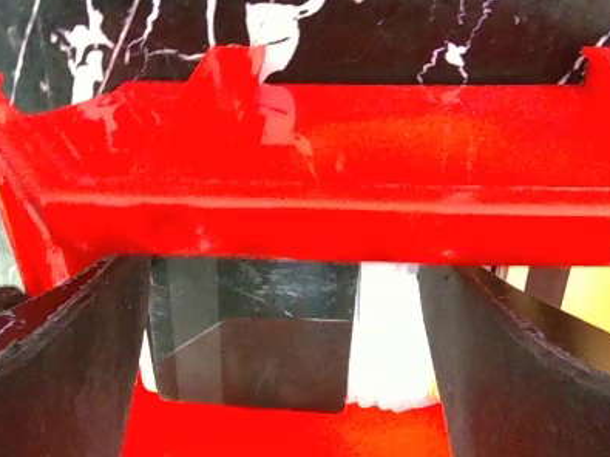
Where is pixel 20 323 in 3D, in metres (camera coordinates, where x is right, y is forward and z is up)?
(-0.044, 0.093, -0.015)

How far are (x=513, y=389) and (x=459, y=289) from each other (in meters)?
0.03

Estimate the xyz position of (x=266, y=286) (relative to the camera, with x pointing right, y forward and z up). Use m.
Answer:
(-0.011, 0.179, -0.017)

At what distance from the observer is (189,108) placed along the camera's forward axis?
12.3 cm

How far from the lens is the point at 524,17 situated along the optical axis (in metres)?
0.14

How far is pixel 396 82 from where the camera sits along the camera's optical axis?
0.15m

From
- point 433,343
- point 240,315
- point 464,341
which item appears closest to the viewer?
point 464,341

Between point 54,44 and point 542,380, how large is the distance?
5.30 inches

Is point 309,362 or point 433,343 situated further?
point 309,362

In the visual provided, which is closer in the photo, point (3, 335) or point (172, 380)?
point (3, 335)

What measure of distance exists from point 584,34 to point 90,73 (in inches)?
4.89

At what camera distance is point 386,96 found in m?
0.14

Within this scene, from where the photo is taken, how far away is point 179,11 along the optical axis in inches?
5.66

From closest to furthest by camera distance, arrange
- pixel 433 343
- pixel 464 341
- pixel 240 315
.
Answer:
pixel 464 341, pixel 433 343, pixel 240 315

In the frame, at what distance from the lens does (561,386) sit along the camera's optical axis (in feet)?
0.24

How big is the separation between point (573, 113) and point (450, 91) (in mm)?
29

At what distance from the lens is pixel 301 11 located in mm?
143

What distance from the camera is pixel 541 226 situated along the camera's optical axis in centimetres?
8.5

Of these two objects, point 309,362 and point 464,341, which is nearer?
point 464,341

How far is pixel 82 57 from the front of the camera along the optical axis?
0.15m

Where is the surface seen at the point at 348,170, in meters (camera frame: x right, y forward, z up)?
(0.008, 0.107, 0.010)

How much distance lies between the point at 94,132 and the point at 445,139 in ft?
0.23
